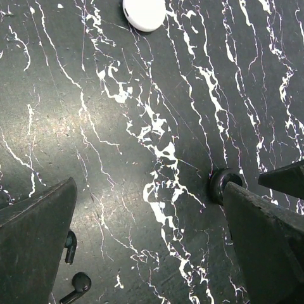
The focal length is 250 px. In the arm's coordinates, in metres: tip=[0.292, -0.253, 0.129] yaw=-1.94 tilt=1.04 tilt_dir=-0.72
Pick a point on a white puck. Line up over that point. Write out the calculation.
White puck: at (144, 14)
Going straight down, the gripper lands at: (92, 179)
Error right in the image ≈ 0.047 m
Error up in the image ≈ 0.177 m
Image right, in the arm's axes = (cos(yaw), sin(yaw)) = (cos(-1.94), sin(-1.94)) = (-0.361, -0.933)
Image up, in the arm's axes = (-sin(yaw), cos(yaw)) = (0.933, -0.361)
Move = error right × image right + error up × image up = 0.047 × (-0.361, -0.933) + 0.177 × (0.933, -0.361) = (0.148, -0.108) m
Goal = tip + move = (0.292, -0.253) + (0.148, -0.108) = (0.440, -0.361) m
Distance to move = √(0.148² + (-0.108)²) = 0.183 m
Lined up already (within 0.02 m)? 0.183 ≥ 0.02, so no
